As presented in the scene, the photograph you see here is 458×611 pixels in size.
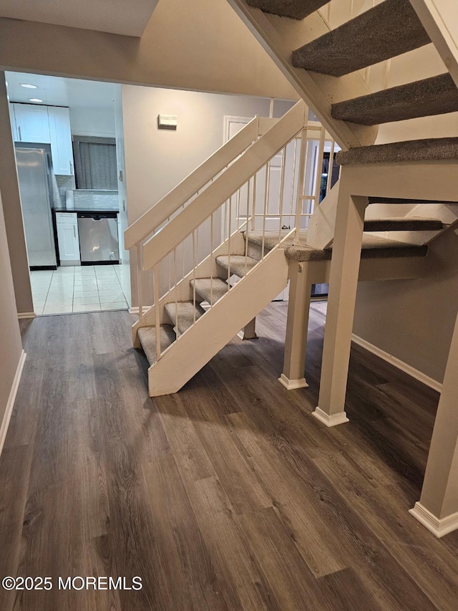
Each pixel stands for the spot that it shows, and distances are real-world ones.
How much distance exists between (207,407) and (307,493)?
0.85 metres

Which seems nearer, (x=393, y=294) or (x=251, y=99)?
(x=393, y=294)

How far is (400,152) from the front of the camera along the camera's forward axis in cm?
160

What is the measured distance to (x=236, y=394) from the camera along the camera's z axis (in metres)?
2.62

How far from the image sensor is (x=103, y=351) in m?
3.22

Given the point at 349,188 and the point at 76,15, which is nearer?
the point at 349,188

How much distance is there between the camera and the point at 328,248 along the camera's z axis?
2508mm

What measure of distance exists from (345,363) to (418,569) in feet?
3.35

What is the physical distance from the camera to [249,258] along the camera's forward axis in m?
3.18

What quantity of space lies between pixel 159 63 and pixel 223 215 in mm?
1718

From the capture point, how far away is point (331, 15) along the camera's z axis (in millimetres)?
1766

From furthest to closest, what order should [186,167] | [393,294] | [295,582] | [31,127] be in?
1. [31,127]
2. [186,167]
3. [393,294]
4. [295,582]

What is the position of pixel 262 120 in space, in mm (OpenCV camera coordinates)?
(246, -1362, 2939)

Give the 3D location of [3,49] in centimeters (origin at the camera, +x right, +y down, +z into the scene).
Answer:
(-146, -165, 257)

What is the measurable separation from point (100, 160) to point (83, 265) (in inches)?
72.8

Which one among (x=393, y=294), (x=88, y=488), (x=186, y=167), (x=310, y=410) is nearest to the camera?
(x=88, y=488)

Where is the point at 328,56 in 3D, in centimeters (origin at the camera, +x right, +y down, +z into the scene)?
(40, -99, 159)

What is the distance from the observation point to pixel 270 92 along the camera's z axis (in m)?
3.19

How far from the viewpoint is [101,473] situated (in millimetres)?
1867

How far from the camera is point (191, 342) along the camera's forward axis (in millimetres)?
2516

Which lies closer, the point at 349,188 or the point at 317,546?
the point at 317,546

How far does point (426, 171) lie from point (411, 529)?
4.63ft

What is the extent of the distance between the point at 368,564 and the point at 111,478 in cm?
113
